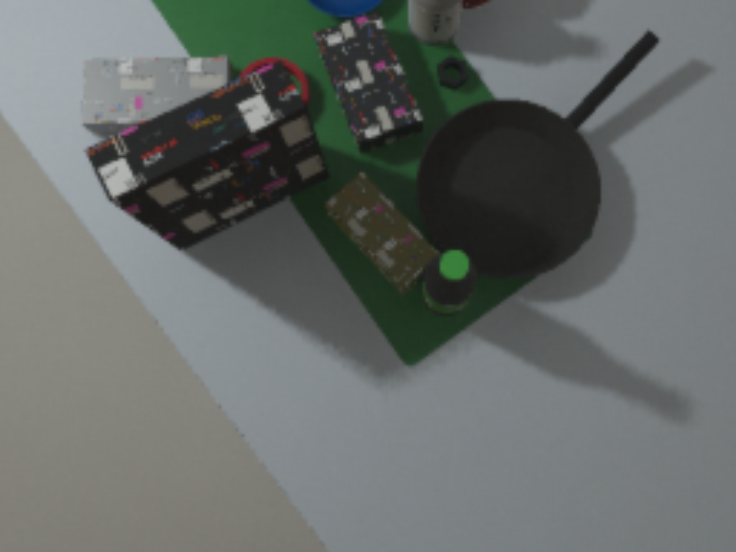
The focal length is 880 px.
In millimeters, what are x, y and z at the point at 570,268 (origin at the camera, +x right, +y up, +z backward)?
(267, 9, -1145)

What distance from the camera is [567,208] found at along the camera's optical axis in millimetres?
1151

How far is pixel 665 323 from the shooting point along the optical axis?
1129 mm

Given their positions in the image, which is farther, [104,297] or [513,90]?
[104,297]

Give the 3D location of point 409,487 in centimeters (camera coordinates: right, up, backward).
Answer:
(5.5, -25.5, -111.6)

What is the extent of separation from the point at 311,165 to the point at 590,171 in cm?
35.8

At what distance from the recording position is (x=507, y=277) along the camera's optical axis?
1100 mm

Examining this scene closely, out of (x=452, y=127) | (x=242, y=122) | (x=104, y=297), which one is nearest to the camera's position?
(x=242, y=122)

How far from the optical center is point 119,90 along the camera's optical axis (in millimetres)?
1165

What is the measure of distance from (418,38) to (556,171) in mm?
262

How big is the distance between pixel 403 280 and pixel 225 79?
35.3 centimetres

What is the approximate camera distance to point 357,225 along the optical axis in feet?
3.558

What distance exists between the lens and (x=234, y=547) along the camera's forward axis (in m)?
1.899

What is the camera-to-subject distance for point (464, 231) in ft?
3.783

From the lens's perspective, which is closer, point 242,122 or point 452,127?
point 242,122

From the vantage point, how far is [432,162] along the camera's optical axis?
1.147 meters

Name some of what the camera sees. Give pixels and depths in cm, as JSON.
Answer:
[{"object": "box", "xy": [145, 87], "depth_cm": 116.5}, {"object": "pan", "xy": [516, 179], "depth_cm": 116.0}]

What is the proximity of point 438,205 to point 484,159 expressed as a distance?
88 millimetres
